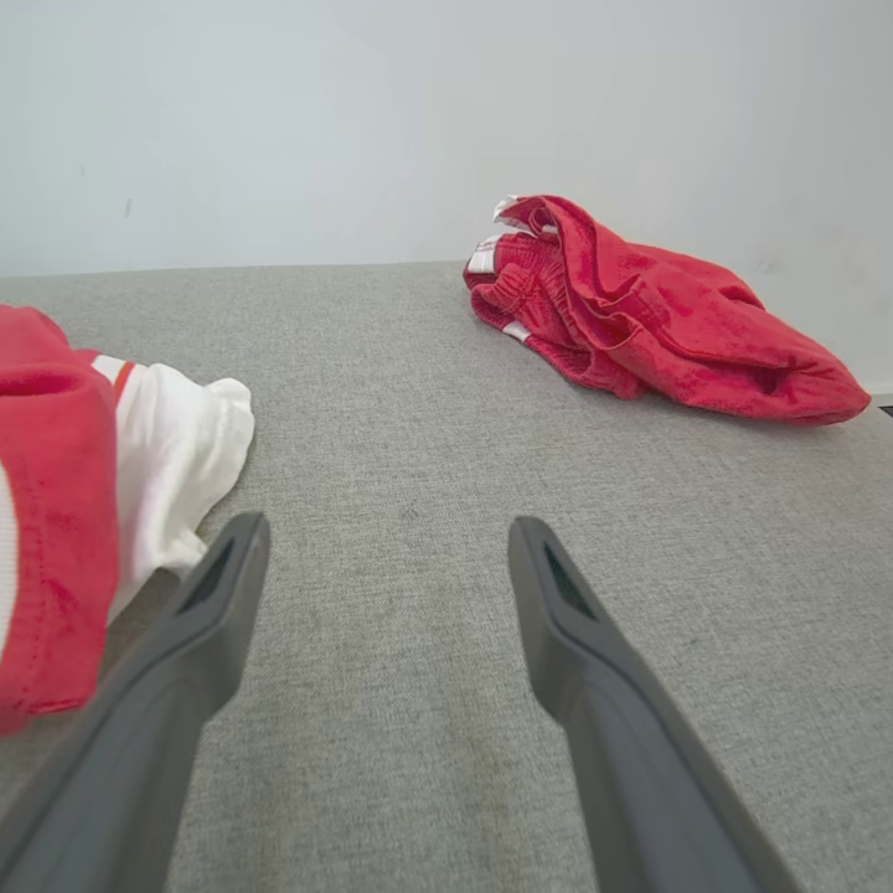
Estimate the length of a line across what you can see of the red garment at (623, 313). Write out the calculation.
Actual span ≈ 20.8 cm
Endpoints: (476, 249), (855, 415)
Span in pixels = √((855 − 476)² + (415 − 249)²) = 414 px
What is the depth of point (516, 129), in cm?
59.9
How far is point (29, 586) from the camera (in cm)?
11.6
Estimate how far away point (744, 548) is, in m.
0.217
